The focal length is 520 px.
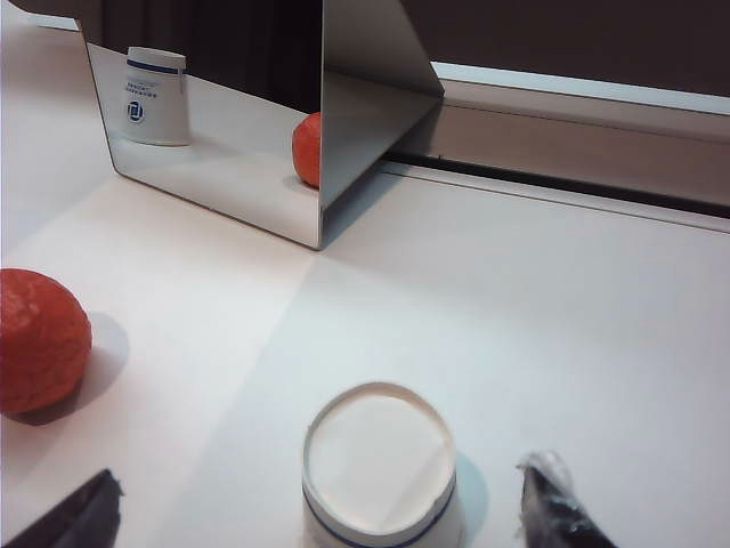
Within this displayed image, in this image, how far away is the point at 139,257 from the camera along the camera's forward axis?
1.197 ft

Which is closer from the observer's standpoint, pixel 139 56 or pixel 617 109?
pixel 139 56

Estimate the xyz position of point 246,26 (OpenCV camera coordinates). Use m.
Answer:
(-0.072, -0.143, 0.303)

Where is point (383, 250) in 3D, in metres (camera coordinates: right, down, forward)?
(0.009, -0.015, 0.362)

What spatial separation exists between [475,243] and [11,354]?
0.28m

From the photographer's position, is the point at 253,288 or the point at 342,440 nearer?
the point at 342,440

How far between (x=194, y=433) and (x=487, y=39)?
1.303ft

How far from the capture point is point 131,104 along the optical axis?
380 mm

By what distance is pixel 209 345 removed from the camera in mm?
314

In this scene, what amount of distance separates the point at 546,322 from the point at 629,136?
22.0cm

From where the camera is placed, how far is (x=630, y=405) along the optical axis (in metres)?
0.28

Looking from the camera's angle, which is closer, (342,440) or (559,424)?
(342,440)

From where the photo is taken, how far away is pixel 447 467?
177 mm

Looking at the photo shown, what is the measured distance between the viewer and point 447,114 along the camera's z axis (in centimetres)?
47.0

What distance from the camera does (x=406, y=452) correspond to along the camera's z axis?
18.1 centimetres

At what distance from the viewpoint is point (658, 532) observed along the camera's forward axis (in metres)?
0.24

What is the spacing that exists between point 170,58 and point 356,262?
0.18 m
